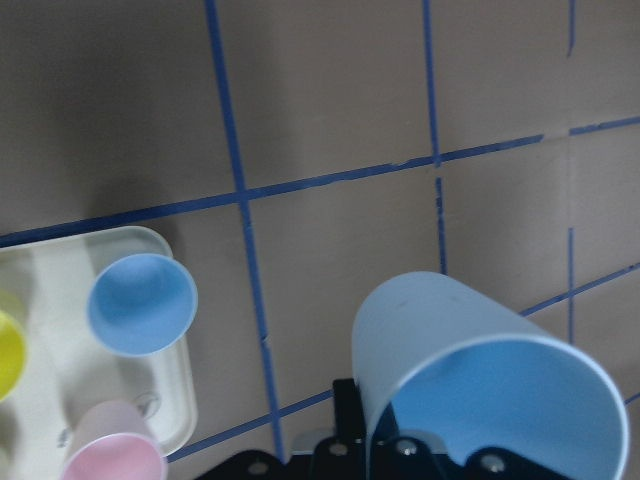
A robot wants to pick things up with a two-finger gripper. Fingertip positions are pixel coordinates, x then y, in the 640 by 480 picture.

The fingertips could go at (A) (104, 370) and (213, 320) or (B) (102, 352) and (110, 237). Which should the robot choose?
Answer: B

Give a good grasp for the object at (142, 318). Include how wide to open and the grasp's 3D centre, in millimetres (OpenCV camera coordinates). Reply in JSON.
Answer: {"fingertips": [[81, 313], [190, 269]], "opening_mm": 90, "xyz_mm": [-152, 40, 381]}

